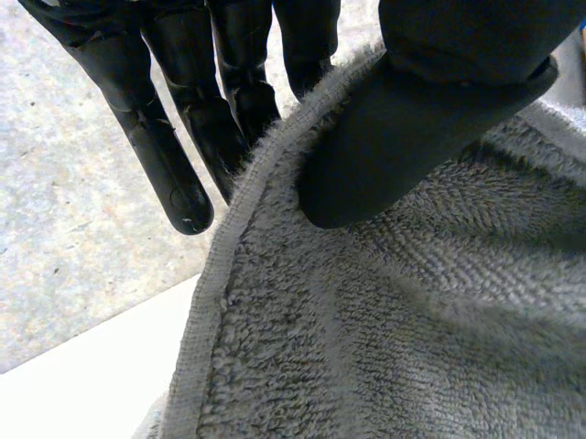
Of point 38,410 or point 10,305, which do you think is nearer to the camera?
point 38,410

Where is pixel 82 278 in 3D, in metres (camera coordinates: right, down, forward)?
(-0.307, 0.082, 0.520)

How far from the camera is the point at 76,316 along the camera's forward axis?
1.702 ft

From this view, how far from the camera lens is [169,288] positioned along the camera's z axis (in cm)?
57.4

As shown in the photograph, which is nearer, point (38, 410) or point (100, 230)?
point (38, 410)

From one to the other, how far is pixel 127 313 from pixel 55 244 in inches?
5.52

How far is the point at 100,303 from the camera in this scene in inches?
20.93

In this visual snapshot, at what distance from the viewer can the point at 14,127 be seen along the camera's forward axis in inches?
18.53

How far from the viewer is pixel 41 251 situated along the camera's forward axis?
0.494 m

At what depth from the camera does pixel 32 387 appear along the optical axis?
0.417 metres

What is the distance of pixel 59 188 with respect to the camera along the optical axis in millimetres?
498

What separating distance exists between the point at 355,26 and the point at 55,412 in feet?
2.488

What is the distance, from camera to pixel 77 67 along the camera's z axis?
0.497 m

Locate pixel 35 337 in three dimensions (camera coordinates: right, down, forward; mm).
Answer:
(-362, 162, 498)

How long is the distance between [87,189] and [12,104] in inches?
5.43

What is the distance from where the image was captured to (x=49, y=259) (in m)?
0.499

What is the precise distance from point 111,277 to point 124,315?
0.061 m

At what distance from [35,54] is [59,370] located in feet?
1.353

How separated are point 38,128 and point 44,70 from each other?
0.256ft

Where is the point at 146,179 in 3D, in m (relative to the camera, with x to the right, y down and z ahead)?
(-0.226, -0.066, 0.548)
